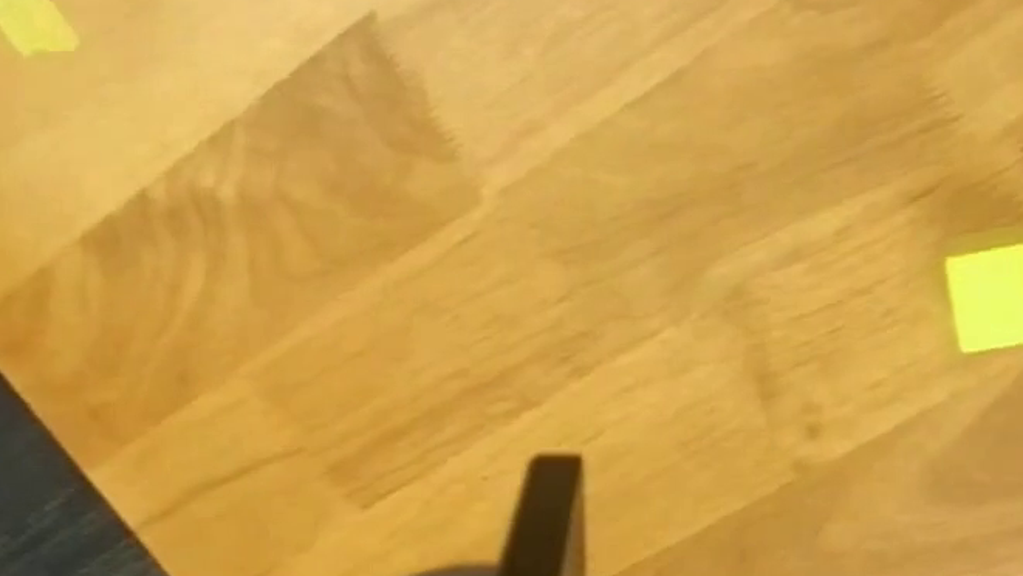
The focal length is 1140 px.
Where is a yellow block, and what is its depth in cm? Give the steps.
Location: (995, 273)
Edges: (987, 248), (1004, 347)
Size in the image = sqrt((1004 - 987)^2 + (347 - 248)^2) = 100 px
Physical size ≈ 3.4 cm
Distance from the camera = focal length * physical size / size in the image = 1140 * 3.4 / 100 = 38.8 cm
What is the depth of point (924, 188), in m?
0.40
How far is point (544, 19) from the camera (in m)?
0.40
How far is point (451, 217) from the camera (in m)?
0.42
